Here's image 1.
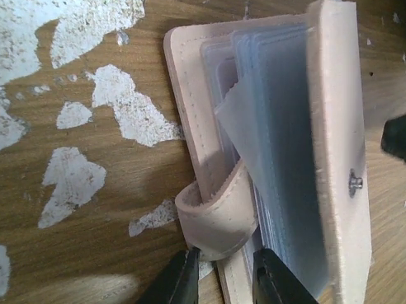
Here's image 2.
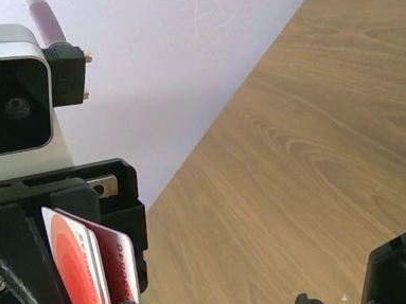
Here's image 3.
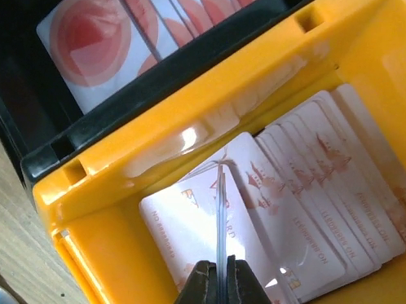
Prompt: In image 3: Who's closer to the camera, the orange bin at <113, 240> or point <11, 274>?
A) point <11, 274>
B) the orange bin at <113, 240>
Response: B

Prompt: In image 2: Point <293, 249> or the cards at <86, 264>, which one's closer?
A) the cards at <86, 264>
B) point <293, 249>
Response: A

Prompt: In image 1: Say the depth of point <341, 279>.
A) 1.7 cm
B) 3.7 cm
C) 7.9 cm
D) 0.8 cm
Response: C

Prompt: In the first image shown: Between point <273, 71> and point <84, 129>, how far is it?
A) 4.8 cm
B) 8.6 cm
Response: A

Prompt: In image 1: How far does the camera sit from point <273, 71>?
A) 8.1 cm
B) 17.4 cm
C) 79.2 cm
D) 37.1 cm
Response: A

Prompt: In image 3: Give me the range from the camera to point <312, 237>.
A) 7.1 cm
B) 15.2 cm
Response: B

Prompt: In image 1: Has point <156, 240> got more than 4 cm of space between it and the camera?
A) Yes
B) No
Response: A

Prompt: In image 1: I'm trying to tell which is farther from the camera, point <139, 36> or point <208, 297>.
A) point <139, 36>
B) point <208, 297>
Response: B

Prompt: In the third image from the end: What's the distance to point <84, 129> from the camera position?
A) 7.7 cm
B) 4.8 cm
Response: A

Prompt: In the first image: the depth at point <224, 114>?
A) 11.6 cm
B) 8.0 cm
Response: B

